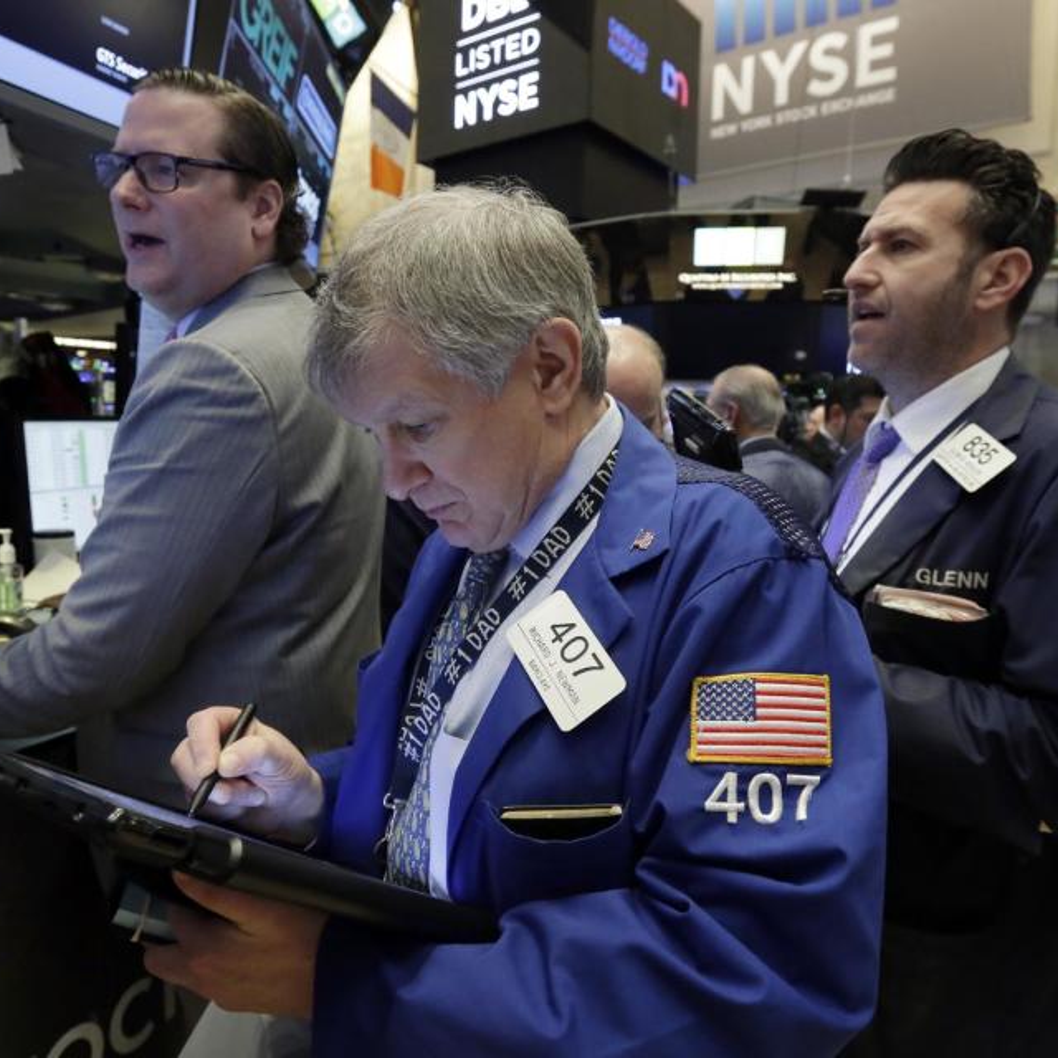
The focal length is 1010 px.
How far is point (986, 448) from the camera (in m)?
0.933
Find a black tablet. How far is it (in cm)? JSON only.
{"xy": [220, 852], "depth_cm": 53.8}
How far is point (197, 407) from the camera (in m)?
0.932
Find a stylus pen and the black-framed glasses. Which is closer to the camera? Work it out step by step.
Stylus pen: pixel (215, 772), depth ≈ 69.5 cm
Black-framed glasses: pixel (152, 169), depth ≈ 108.4 cm
Depths: 69.5 < 108.4
Closer to the camera: stylus pen
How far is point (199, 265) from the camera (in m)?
1.104
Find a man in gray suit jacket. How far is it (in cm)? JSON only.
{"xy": [195, 481], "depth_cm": 92.0}
